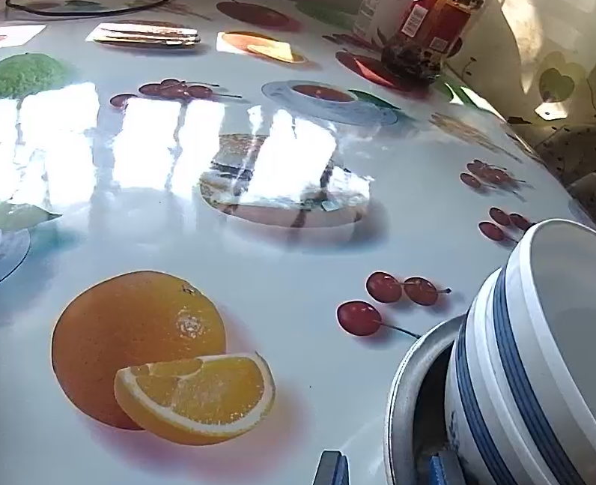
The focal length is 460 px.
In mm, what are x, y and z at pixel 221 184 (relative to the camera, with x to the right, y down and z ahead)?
(-39, -30, 228)

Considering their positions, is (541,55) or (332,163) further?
(541,55)

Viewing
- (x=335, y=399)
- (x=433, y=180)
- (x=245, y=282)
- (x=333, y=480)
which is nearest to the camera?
(x=333, y=480)

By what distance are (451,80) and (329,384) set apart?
0.466m

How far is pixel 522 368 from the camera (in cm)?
8.4

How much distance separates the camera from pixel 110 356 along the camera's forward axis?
0.146 m

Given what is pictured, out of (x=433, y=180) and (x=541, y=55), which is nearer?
(x=433, y=180)

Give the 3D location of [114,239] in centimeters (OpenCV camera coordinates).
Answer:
(-7.7, -0.4, 18.3)

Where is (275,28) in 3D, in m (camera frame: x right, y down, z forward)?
(-0.031, -0.225, 0.448)

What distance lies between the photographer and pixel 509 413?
3.29 inches

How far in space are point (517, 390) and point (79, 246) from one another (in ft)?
0.549

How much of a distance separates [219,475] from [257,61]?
1.051ft

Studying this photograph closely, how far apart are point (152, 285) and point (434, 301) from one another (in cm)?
12.9

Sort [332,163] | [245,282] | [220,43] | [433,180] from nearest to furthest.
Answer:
[245,282]
[332,163]
[433,180]
[220,43]

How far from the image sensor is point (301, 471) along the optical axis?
135mm

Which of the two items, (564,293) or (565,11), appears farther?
(565,11)

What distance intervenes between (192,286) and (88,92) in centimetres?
17.1

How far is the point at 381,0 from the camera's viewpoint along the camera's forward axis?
0.462 metres

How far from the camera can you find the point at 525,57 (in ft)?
1.796

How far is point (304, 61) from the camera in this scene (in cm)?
39.5

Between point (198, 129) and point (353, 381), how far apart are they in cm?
17.1

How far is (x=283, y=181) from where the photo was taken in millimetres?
246

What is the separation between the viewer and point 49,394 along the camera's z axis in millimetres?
129
